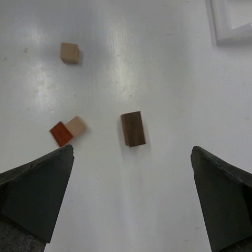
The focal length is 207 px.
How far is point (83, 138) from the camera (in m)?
0.42
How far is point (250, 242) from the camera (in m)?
0.07
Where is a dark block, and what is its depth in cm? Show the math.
Location: (132, 129)
Edge pixels: (130, 113), (136, 146)
Size in pixels = sqrt((136 - 130)^2 + (146 - 113)^2) = 34 px
Physical size ≈ 5.9 cm
Depth = focal length * physical size / size in pixels = 207 * 5.9 / 34 = 35.9 cm
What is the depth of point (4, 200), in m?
0.07
